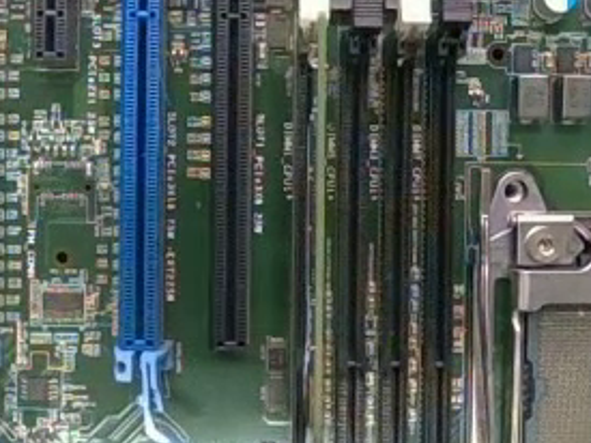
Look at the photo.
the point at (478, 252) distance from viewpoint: 20.3 cm
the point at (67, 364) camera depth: 20.0 cm
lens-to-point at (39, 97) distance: 19.9 cm
